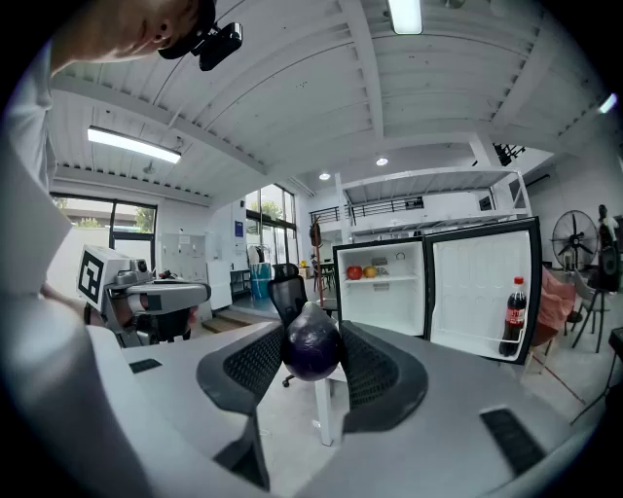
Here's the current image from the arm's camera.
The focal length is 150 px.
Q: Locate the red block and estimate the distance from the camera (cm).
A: not in view
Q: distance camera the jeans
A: no jeans visible
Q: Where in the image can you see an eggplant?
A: (312, 343)
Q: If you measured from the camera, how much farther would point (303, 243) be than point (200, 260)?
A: roughly 370 centimetres
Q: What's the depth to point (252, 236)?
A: roughly 443 centimetres
